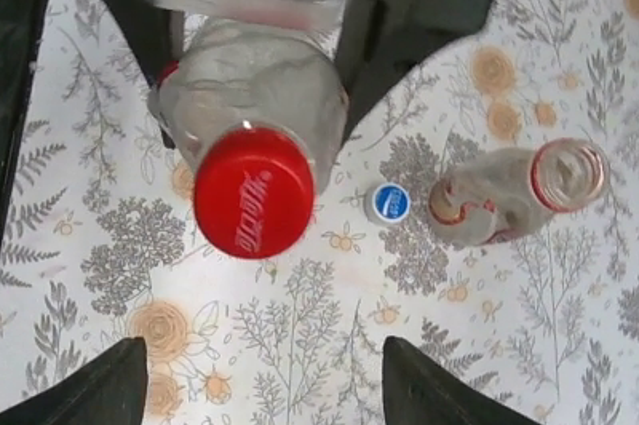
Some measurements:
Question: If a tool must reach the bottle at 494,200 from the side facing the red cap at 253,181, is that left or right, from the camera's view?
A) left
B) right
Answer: A)

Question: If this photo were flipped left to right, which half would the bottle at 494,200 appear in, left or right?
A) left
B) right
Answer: A)

